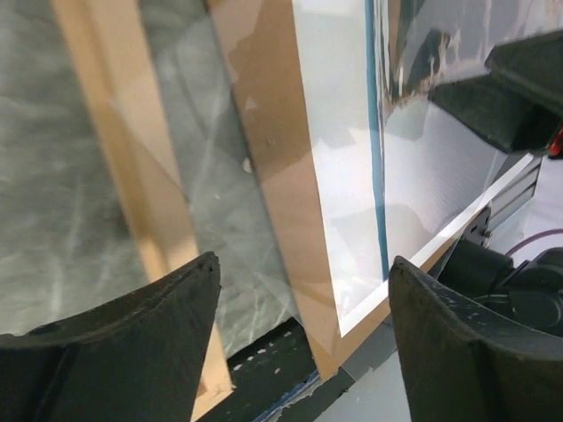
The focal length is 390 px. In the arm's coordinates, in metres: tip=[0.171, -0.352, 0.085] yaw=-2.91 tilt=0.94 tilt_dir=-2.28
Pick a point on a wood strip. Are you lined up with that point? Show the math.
Wood strip: at (101, 24)
Spot straight below the gripper: (205, 214)
Offset right in the picture ~ -0.040 m
Offset up in the picture ~ 0.082 m
Picture right, in the arm's axes = (cos(yaw), sin(yaw)) = (cos(-2.91), sin(-2.91)) = (-0.973, -0.230)
Picture up, in the arm's axes = (-sin(yaw), cos(yaw)) = (0.230, -0.973)
Move = offset right * picture right + offset up * picture up = -0.040 * (-0.973, -0.230) + 0.082 * (0.230, -0.973) = (0.058, -0.071) m
Target = tip + move = (0.171, -0.352) + (0.058, -0.071) = (0.229, -0.423) m
Length of the move = sqrt(0.058**2 + (-0.071)**2) = 0.092 m
Lined up (within 0.02 m)? 0.092 >= 0.02, so no
